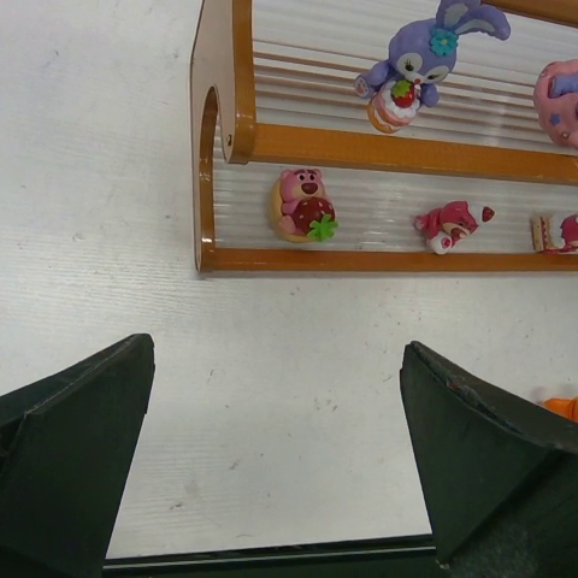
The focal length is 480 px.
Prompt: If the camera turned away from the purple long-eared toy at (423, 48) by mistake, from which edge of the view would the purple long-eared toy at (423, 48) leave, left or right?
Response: right

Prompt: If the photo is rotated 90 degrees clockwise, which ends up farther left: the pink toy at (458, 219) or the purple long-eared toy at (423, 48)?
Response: the pink toy

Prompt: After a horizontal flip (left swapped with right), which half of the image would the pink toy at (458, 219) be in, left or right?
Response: left

